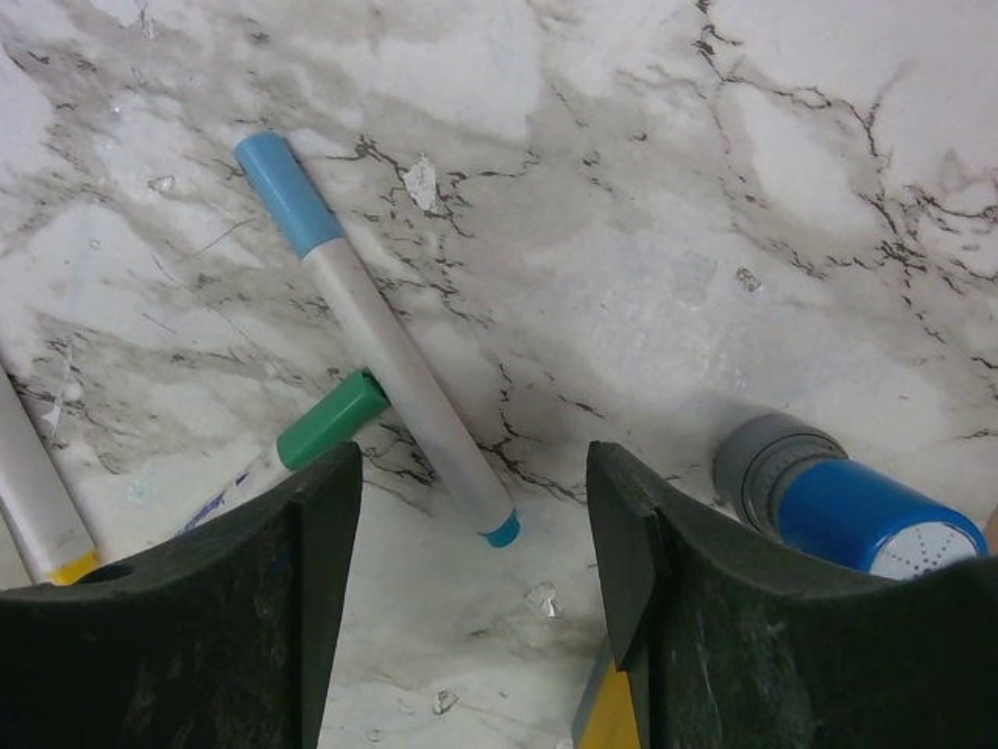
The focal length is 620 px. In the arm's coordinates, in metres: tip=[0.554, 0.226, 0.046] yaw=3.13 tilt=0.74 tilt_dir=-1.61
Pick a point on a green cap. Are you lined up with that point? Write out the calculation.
Green cap: at (329, 420)
Going straight down, the gripper lands at: (474, 436)
Offset right in the image: about -0.038 m
Offset up in the image: about 0.006 m
Image right, in the arm's axes = (cos(yaw), sin(yaw)) = (cos(3.13), sin(3.13)) = (-1.000, 0.012)
Image up, in the arm's axes = (-sin(yaw), cos(yaw)) = (-0.012, -1.000)
Move = offset right * image right + offset up * image up = -0.038 * (-1.000, 0.012) + 0.006 * (-0.012, -1.000) = (0.038, -0.006) m
New position = tip + move = (0.554, 0.226) + (0.038, -0.006) = (0.592, 0.220) m
Distance to move = sqrt(0.038^2 + (-0.006)^2) = 0.038 m
Lined up (within 0.02 m)? 0.038 >= 0.02, so no
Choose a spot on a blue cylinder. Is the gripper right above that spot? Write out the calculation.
Blue cylinder: at (827, 507)
Going straight down, the gripper lands at: (474, 436)
Offset right in the image: about 0.074 m
Offset up in the image: about -0.006 m
Image right, in the arm's axes = (cos(yaw), sin(yaw)) = (cos(3.13), sin(3.13)) = (-1.000, 0.012)
Image up, in the arm's axes = (-sin(yaw), cos(yaw)) = (-0.012, -1.000)
Move = offset right * image right + offset up * image up = 0.074 * (-1.000, 0.012) + (-0.006) * (-0.012, -1.000) = (-0.074, 0.007) m
New position = tip + move = (0.554, 0.226) + (-0.074, 0.007) = (0.480, 0.233) m
Distance to move = sqrt((-0.074)^2 + 0.007^2) = 0.074 m
Lined up (within 0.02 m)? 0.074 >= 0.02, so no
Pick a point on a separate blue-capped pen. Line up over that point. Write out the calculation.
Separate blue-capped pen: at (379, 344)
Going straight down, the gripper lands at: (474, 436)
Offset right in the image: about -0.024 m
Offset up in the image: about 0.026 m
Image right, in the arm's axes = (cos(yaw), sin(yaw)) = (cos(3.13), sin(3.13)) = (-1.000, 0.012)
Image up, in the arm's axes = (-sin(yaw), cos(yaw)) = (-0.012, -1.000)
Move = offset right * image right + offset up * image up = -0.024 * (-1.000, 0.012) + 0.026 * (-0.012, -1.000) = (0.024, -0.026) m
New position = tip + move = (0.554, 0.226) + (0.024, -0.026) = (0.578, 0.200) m
Distance to move = sqrt(0.024^2 + (-0.026)^2) = 0.035 m
Lined up already (within 0.02 m)? 0.035 >= 0.02, so no
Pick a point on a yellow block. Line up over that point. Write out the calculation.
Yellow block: at (608, 712)
Going straight down, the gripper lands at: (474, 436)
Offset right in the image: about 0.037 m
Offset up in the image: about -0.078 m
Image right, in the arm's axes = (cos(yaw), sin(yaw)) = (cos(3.13), sin(3.13)) = (-1.000, 0.012)
Image up, in the arm's axes = (-sin(yaw), cos(yaw)) = (-0.012, -1.000)
Move = offset right * image right + offset up * image up = 0.037 * (-1.000, 0.012) + (-0.078) * (-0.012, -1.000) = (-0.036, 0.078) m
New position = tip + move = (0.554, 0.226) + (-0.036, 0.078) = (0.518, 0.304) m
Distance to move = sqrt((-0.036)^2 + 0.078^2) = 0.086 m
Lined up already (within 0.02 m)? 0.086 >= 0.02, so no
